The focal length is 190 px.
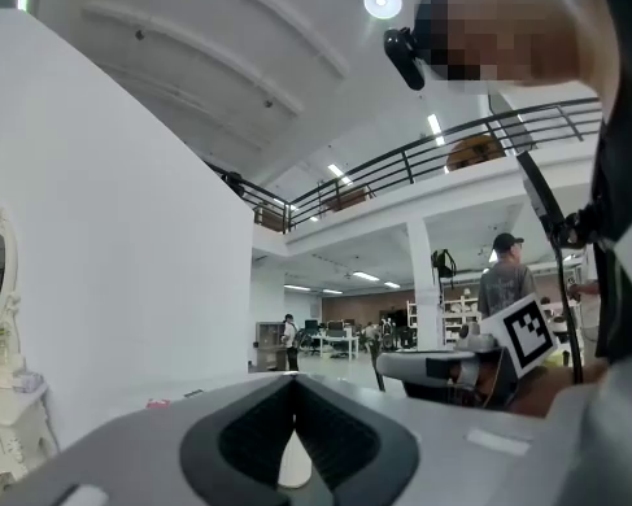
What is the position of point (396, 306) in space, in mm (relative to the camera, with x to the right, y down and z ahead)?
(2567, 1638, 5868)

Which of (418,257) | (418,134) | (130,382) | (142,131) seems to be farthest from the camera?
(418,134)

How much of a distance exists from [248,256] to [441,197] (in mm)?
2435

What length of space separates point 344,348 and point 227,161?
7.083 metres

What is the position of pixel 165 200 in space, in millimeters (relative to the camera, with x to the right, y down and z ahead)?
(-941, -369, 1044)

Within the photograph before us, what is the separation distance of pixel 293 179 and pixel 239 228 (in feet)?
19.399

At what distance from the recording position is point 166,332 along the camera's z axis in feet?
2.840

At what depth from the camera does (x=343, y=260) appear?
4.887 metres

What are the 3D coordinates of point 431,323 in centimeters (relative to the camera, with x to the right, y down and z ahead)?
(136.9, 78.1, 205.1)

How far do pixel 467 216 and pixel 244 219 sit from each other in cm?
273.1

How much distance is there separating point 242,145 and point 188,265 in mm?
5646

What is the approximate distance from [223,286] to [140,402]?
0.859m

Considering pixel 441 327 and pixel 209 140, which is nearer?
pixel 441 327

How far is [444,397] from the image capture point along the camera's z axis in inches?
6.21

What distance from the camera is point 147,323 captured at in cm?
79.7

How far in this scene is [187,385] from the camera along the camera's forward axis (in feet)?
2.580

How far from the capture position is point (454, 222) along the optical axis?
2.643m

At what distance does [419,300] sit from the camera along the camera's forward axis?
2.201 metres

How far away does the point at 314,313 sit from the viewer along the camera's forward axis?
20.162ft

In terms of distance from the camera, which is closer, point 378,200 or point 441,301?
point 441,301

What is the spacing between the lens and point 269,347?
421.5 centimetres

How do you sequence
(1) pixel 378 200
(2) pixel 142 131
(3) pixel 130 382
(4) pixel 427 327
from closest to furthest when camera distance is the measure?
(3) pixel 130 382 < (2) pixel 142 131 < (4) pixel 427 327 < (1) pixel 378 200

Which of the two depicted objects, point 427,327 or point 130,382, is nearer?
point 130,382
